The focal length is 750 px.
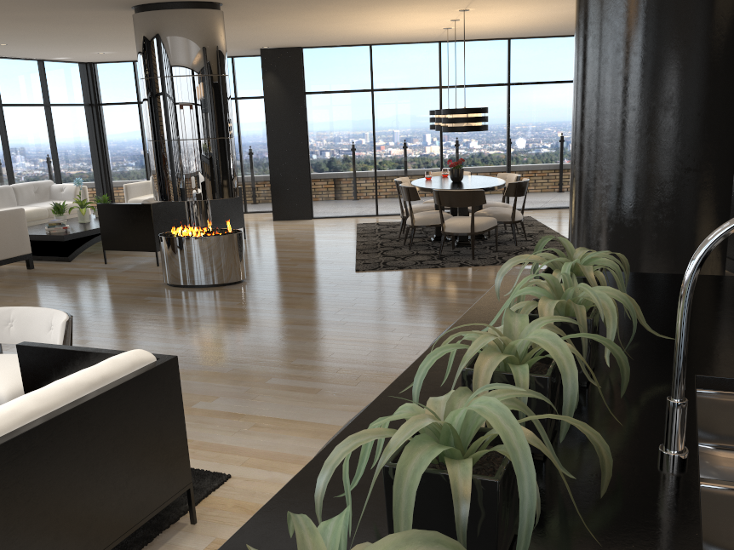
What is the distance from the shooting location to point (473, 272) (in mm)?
7983

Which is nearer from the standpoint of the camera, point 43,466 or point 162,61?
point 43,466

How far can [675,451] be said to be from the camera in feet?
3.95

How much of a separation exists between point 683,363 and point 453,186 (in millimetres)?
8221

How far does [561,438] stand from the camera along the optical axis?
1.20 m

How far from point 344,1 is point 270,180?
528 centimetres

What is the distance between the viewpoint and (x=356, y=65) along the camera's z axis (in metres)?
12.3

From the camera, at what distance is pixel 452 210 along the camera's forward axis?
10.3 metres

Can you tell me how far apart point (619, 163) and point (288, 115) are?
9462 millimetres

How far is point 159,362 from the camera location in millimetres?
2910

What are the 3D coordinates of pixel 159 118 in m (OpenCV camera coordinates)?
(-2.02, -1.52, 7.47)

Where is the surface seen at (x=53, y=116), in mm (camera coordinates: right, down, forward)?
(-5238, -2638, 12789)

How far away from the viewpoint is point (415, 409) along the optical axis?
3.40ft

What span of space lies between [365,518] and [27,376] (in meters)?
2.63

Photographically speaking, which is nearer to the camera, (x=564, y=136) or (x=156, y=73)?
(x=156, y=73)

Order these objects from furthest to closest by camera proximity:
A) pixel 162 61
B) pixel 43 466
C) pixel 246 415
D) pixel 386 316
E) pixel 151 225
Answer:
pixel 151 225, pixel 162 61, pixel 386 316, pixel 246 415, pixel 43 466

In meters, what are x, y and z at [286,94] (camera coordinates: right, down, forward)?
(-1.29, -2.88, 12.33)

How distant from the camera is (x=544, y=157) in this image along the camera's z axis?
496 inches

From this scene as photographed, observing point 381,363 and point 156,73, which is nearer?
point 381,363

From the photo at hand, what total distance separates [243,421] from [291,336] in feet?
5.52

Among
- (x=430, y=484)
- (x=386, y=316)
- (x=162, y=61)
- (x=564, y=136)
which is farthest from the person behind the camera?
(x=564, y=136)

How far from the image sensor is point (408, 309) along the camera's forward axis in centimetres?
654

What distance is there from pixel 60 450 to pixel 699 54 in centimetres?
307
